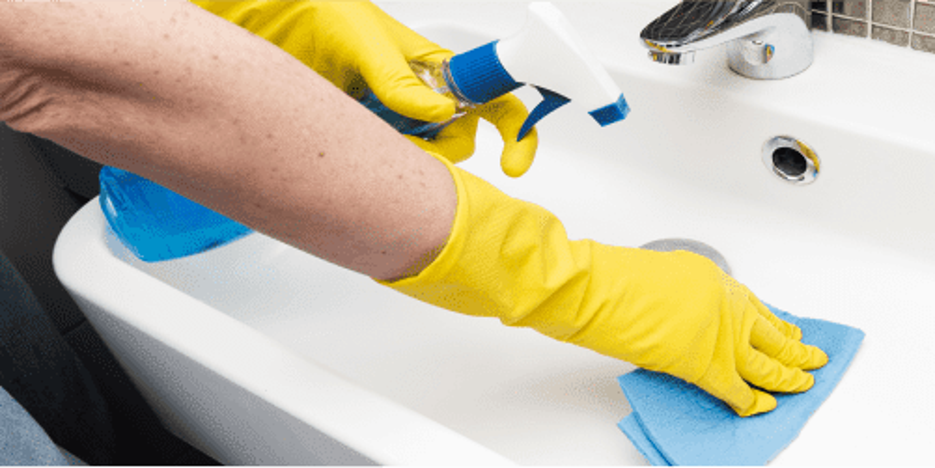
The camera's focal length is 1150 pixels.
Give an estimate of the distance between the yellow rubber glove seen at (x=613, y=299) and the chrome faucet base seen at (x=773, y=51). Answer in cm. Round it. around 23 cm
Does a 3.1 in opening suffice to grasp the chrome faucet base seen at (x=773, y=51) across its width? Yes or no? yes
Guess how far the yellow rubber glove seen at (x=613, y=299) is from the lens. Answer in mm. around 700 mm
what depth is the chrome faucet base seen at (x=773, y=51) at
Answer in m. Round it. around 0.80 m
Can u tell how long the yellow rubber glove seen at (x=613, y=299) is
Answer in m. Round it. around 0.24 m
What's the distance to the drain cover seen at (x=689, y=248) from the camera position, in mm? around 853 mm
